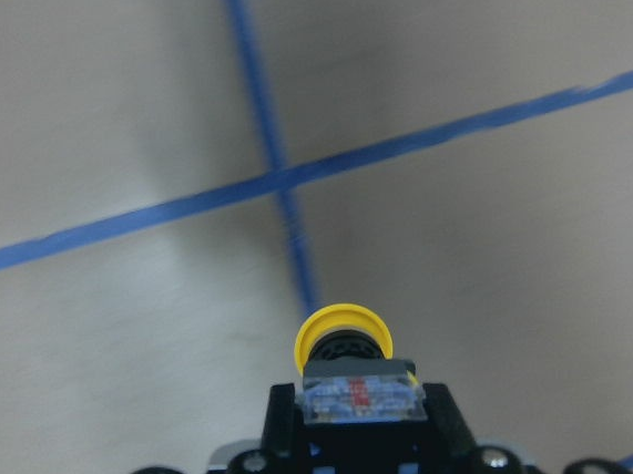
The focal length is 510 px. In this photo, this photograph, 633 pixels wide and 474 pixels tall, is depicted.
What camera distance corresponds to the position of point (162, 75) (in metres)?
0.254

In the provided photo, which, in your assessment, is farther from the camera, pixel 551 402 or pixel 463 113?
pixel 551 402

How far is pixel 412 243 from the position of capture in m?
0.289

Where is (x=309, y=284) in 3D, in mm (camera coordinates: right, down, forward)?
(-4, 26, 281)

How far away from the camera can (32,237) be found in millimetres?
253

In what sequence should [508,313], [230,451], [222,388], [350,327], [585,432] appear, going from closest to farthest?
1. [230,451]
2. [350,327]
3. [222,388]
4. [508,313]
5. [585,432]

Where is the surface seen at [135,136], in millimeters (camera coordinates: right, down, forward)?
(-90, -50, 256)

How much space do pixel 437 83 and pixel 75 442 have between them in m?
0.271

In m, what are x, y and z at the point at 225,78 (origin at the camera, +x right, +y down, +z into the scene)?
(-0.046, -0.081, 0.259)

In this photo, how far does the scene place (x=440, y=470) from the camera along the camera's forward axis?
129 millimetres

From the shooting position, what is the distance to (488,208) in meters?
0.294

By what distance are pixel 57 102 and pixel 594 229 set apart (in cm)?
30.4

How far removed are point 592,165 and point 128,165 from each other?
261mm

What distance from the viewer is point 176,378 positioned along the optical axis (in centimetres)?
27.5

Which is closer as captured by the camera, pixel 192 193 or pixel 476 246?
pixel 192 193

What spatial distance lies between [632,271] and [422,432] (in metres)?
0.249

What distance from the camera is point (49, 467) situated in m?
0.269

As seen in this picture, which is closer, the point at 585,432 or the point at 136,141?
the point at 136,141

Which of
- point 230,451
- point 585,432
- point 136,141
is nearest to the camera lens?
point 230,451

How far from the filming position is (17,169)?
0.815ft

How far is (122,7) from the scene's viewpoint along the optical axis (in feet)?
0.810

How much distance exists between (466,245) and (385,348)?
12.2 cm

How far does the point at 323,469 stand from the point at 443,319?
18.0 centimetres
